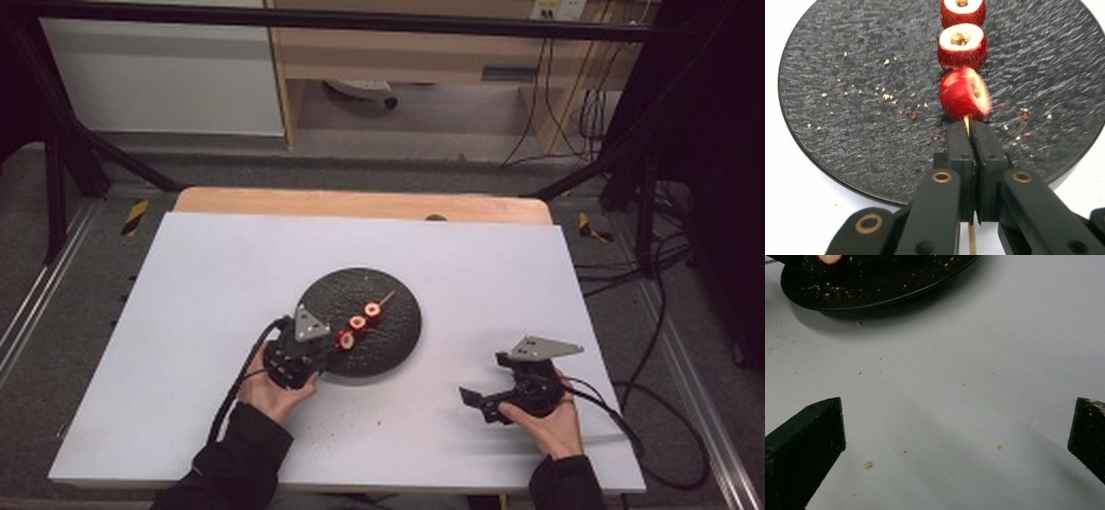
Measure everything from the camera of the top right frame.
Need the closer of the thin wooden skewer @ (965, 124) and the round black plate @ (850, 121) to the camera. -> thin wooden skewer
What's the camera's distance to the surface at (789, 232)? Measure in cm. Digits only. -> 12.4
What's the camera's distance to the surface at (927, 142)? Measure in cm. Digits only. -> 13.0
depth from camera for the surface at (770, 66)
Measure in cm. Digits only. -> 17.8
